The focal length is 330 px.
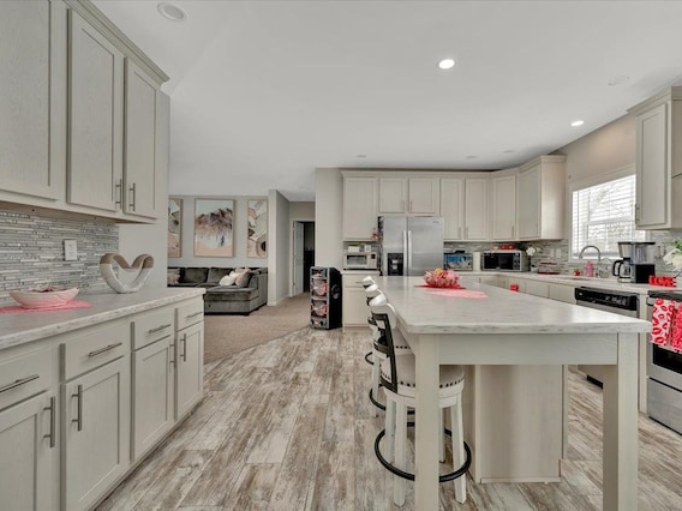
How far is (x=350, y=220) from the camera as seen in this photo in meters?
5.21

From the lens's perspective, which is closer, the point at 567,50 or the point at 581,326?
the point at 581,326

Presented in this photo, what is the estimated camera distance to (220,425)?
2247 mm

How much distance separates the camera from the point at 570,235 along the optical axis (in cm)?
413

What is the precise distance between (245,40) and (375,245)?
363cm

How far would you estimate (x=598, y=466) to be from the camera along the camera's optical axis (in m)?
1.72

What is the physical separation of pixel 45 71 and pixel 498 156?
4.87 meters

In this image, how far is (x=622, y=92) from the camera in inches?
111

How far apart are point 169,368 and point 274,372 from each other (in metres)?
1.36

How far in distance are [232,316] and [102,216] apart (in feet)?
14.7

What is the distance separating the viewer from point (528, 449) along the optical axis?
5.23 ft

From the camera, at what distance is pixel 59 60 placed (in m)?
1.60

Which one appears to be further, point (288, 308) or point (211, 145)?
point (288, 308)

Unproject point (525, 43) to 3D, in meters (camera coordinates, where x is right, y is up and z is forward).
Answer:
(1.28, 1.46, 2.19)

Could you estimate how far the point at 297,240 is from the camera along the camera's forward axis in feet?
30.2

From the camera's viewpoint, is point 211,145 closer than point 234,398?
No

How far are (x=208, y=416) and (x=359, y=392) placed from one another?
3.79 ft

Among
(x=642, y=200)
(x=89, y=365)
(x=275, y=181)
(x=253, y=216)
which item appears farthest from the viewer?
(x=253, y=216)

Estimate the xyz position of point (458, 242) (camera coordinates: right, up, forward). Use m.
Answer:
(2.00, 0.22, 5.45)

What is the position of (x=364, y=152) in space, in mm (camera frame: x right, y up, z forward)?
(344, 1458, 4621)

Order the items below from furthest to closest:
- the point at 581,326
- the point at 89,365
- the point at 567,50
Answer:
the point at 567,50 > the point at 89,365 > the point at 581,326

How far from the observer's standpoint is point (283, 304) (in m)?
7.73

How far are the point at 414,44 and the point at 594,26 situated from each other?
1.13 metres
